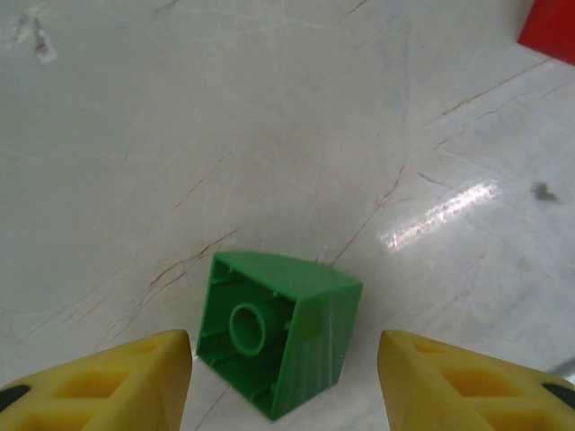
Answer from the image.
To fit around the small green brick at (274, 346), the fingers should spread 4.2 cm.
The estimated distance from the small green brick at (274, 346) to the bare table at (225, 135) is 5.9 cm.
